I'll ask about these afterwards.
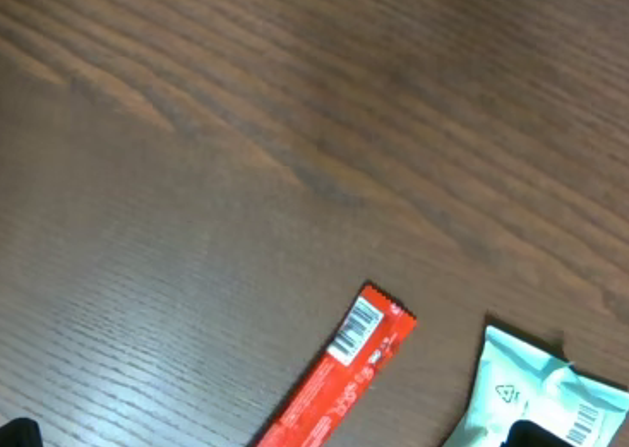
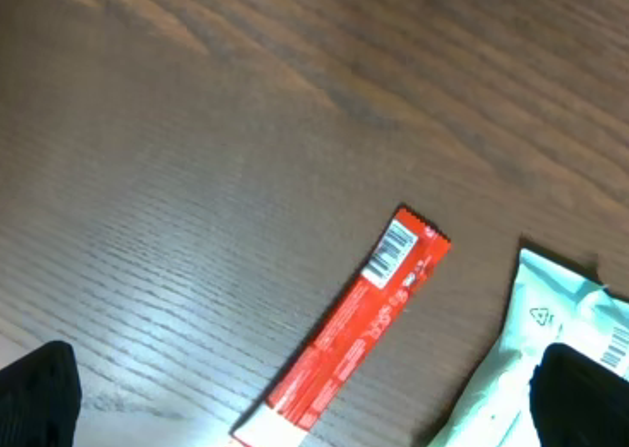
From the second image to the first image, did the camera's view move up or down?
Up.

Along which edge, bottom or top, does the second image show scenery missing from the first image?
Bottom.

